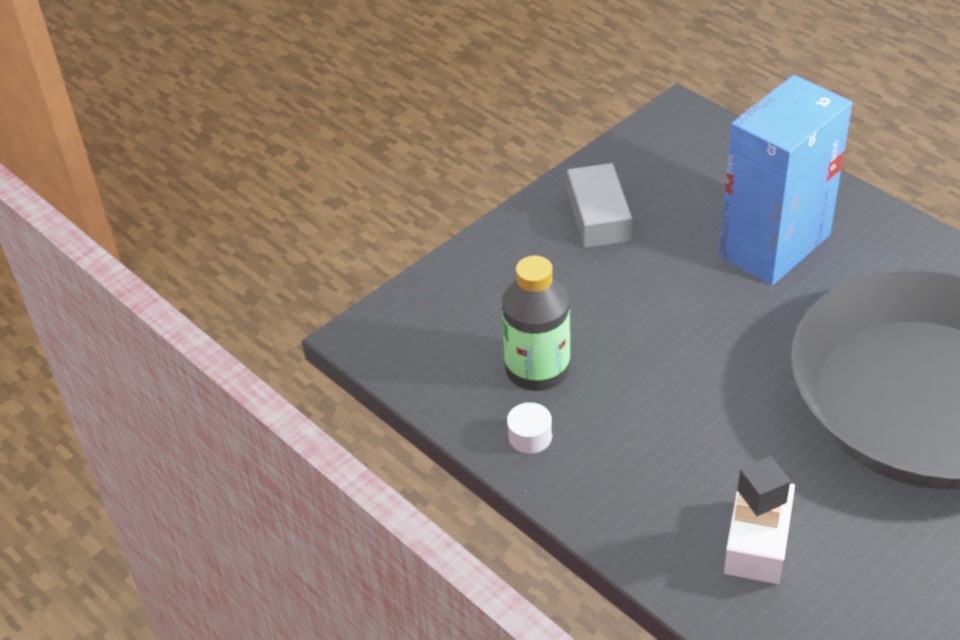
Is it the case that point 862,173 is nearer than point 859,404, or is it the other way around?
point 859,404

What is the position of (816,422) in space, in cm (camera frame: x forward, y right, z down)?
(123.8, 29.1, 8.9)

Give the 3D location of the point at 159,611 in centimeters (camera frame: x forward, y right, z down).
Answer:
(134.8, -30.2, 27.4)

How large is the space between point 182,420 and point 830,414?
57.8 centimetres

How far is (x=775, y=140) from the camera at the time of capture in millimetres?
1252

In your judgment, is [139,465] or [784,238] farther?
[784,238]

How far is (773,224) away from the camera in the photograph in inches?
51.45

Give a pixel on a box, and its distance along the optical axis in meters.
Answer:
[783,178], 1.264 meters

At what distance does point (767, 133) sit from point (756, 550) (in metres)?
0.377

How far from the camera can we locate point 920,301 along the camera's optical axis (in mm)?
1304

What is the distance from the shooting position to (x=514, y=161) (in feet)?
9.737

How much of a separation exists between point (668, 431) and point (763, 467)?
0.493 ft

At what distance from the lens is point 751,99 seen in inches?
120.96

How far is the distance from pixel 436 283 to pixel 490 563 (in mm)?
989

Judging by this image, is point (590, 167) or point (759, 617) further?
point (590, 167)

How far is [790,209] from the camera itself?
130.0cm

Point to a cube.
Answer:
(764, 486)

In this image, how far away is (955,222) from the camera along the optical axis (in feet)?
9.093

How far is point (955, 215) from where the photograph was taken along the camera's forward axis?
9.138 feet
